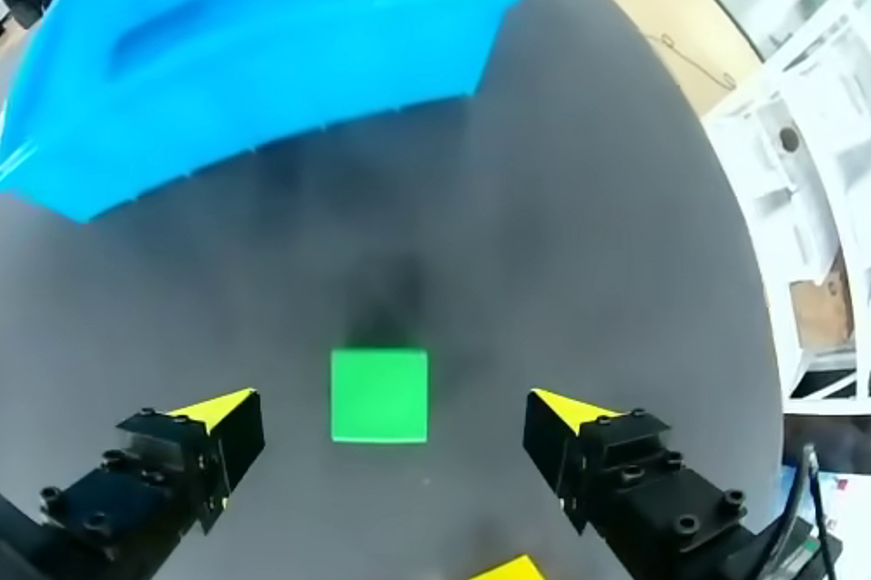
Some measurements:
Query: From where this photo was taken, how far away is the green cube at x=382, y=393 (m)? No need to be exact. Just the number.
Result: 0.11
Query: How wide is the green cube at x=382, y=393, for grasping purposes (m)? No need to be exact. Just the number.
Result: 0.03
